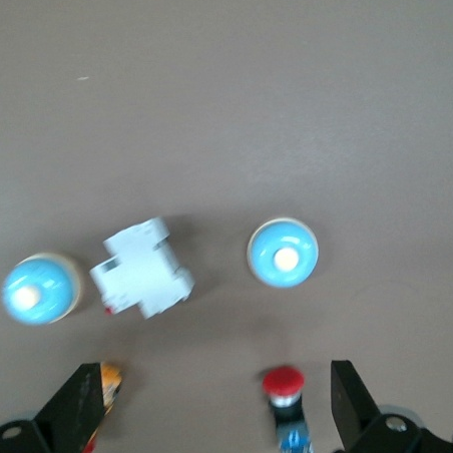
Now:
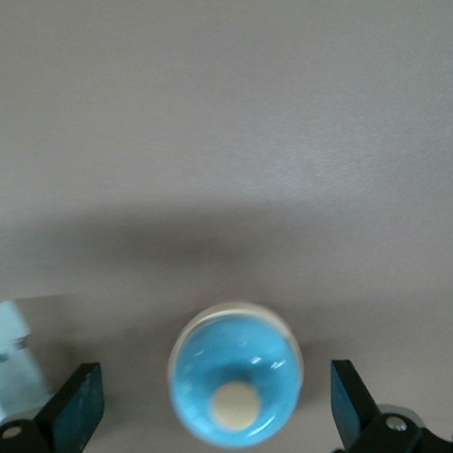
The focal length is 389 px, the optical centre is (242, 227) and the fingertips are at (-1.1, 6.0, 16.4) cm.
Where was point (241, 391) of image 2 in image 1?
[288, 250]
